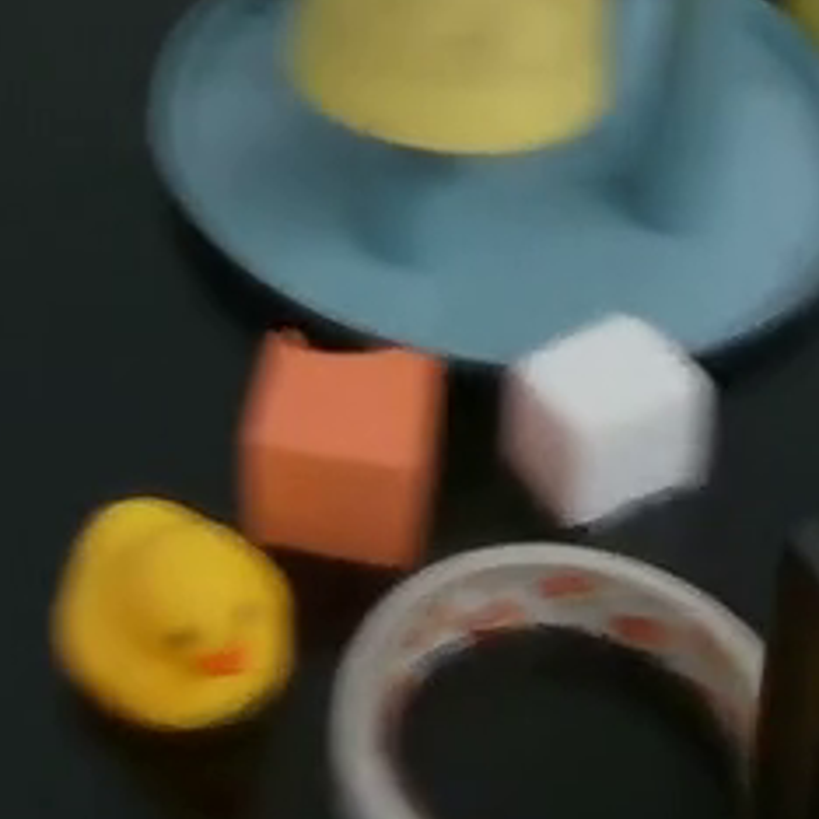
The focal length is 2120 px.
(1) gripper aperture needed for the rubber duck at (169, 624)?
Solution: 5.0 centimetres
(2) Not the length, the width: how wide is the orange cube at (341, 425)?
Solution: 4.2 centimetres
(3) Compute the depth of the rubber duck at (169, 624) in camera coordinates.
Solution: 43.0 centimetres
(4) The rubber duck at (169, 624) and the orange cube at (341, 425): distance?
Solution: 6.3 centimetres
